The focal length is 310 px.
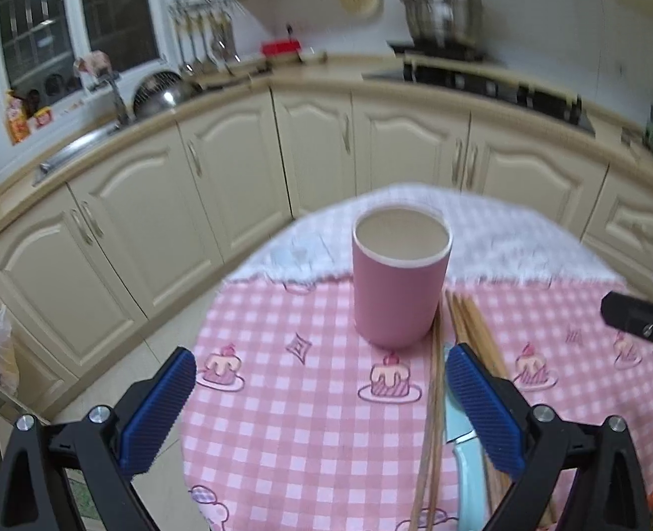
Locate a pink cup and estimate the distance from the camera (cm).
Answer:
(400, 272), 21.3 cm

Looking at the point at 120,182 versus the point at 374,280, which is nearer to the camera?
the point at 374,280

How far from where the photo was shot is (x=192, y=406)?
0.245 meters

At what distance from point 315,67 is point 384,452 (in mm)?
1486

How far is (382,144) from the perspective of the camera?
0.954 metres

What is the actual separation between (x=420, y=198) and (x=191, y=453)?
45.0 centimetres

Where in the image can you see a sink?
(83,148)

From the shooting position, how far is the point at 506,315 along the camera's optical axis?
0.954ft

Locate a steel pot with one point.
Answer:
(442, 8)

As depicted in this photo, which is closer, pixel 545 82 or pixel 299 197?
pixel 545 82

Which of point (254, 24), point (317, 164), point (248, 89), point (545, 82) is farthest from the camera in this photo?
point (254, 24)

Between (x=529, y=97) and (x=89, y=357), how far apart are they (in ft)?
6.117

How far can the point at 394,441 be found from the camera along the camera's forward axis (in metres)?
0.215

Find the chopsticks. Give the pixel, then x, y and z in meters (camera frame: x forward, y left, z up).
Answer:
(432,422), at (0.222, -0.089, -0.131)

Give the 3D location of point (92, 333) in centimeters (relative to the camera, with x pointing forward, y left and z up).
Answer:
(91.1, 90.1, -26.6)

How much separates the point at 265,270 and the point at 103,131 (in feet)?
3.886

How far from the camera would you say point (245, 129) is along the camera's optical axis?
111.7 cm

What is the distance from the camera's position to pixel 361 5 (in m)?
1.086

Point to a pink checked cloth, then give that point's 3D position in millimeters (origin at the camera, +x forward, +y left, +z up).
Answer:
[308,432], at (226, 14, -138)

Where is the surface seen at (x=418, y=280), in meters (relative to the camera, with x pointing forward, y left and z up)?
(0.218, -0.068, -0.011)

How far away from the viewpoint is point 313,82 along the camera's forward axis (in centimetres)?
96.3

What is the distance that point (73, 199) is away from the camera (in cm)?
69.5
